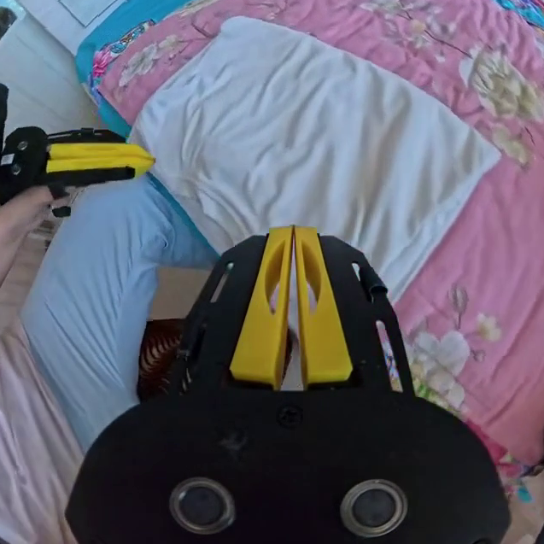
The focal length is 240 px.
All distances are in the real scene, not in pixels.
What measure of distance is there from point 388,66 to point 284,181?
21.7 centimetres

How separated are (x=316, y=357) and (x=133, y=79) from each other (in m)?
0.533

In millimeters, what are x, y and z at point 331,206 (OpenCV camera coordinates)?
(58, -63, 221)

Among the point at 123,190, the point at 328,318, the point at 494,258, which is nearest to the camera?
the point at 328,318

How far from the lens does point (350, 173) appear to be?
21.6 centimetres

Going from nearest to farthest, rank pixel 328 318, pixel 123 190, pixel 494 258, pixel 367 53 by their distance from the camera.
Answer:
pixel 328 318 < pixel 494 258 < pixel 367 53 < pixel 123 190

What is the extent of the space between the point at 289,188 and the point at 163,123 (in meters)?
0.218

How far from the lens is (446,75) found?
0.636 ft

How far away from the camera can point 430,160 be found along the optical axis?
0.186 metres

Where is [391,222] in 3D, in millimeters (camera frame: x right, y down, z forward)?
(112, -44, 205)

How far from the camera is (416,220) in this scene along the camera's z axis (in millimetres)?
196

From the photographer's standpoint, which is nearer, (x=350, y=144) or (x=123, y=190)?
(x=350, y=144)

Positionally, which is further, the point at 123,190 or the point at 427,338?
the point at 123,190

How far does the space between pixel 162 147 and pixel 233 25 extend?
22.7cm

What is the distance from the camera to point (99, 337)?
10.69 inches

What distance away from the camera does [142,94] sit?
1.014 feet

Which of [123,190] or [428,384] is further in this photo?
[123,190]

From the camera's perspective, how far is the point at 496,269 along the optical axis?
17.1 cm

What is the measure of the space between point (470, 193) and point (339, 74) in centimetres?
20.5

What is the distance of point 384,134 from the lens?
20.3 centimetres

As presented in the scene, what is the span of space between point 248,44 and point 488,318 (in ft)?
1.477

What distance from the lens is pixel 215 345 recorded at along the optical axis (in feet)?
0.233

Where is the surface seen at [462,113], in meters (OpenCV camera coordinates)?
(0.226, -0.179, 0.185)
